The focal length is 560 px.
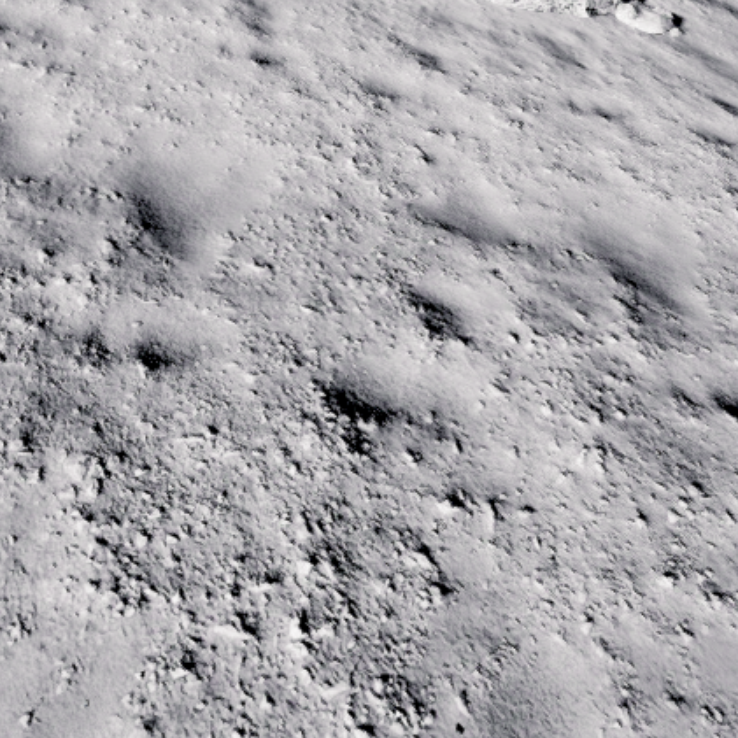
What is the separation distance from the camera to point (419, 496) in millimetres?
3375

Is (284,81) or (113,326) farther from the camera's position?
(284,81)

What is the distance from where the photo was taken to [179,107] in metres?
5.61

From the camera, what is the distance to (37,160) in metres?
4.96

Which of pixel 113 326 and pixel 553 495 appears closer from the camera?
pixel 553 495

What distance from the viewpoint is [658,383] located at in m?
4.07

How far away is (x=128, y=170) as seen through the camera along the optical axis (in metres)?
5.01

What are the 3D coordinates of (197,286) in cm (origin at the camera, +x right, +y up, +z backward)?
(-126, 63, -427)

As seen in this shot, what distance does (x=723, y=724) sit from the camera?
275 centimetres

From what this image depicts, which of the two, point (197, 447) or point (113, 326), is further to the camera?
point (113, 326)

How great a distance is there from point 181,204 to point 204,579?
313 centimetres

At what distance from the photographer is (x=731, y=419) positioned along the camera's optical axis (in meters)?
3.91

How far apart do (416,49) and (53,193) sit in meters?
4.62

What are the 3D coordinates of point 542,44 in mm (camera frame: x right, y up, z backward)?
(2403, 4489, -7280)

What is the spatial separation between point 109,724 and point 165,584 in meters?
0.59

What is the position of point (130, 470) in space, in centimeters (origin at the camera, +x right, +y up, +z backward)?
(-134, -56, -338)

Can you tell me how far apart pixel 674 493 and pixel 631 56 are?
6.79m

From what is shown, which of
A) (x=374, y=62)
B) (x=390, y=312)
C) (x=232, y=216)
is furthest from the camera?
(x=374, y=62)

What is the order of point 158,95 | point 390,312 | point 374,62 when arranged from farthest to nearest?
point 374,62, point 158,95, point 390,312

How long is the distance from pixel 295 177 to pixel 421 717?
4339 millimetres

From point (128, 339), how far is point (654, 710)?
3.75m

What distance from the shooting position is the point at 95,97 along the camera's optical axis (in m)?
5.55

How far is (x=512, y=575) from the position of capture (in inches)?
125
